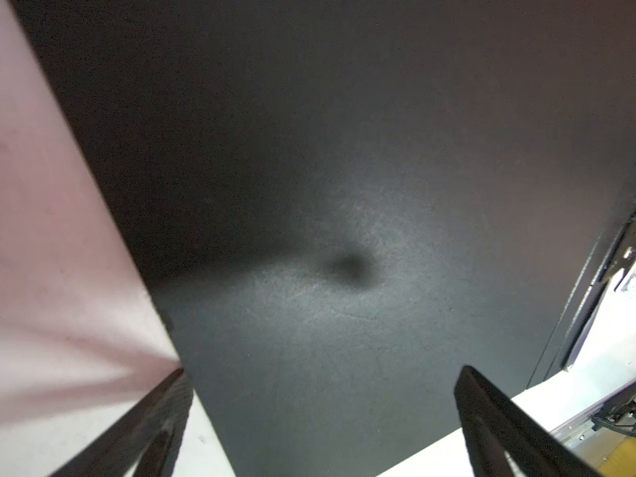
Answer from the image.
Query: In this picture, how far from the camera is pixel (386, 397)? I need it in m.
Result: 0.152 metres.
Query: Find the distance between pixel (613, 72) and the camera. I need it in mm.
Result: 106 millimetres.
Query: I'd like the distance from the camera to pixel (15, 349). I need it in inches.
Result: 2.8 inches.
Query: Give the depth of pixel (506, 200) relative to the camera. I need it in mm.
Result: 116 millimetres.
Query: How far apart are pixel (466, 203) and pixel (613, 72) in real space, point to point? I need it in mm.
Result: 77 millimetres.
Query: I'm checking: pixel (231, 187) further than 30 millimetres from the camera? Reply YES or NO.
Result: YES.
